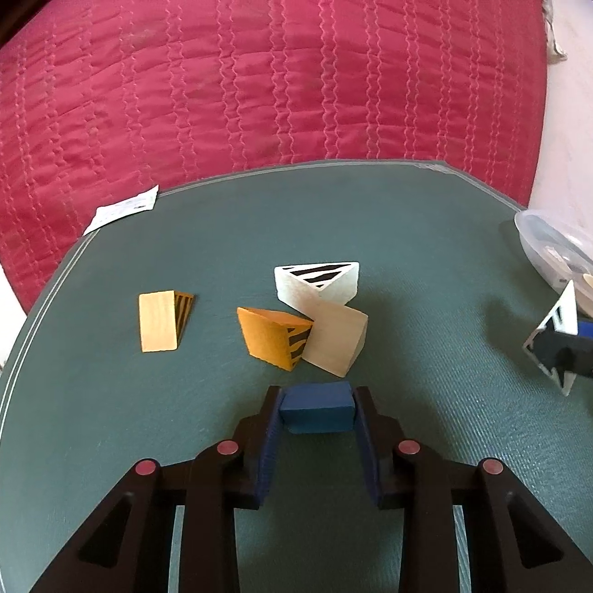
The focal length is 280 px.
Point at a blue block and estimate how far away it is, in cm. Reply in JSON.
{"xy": [310, 408], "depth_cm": 10.4}
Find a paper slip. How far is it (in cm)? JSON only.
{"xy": [105, 215], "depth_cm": 37.7}
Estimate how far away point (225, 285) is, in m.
0.22
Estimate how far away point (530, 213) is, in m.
0.27
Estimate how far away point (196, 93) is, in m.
0.36
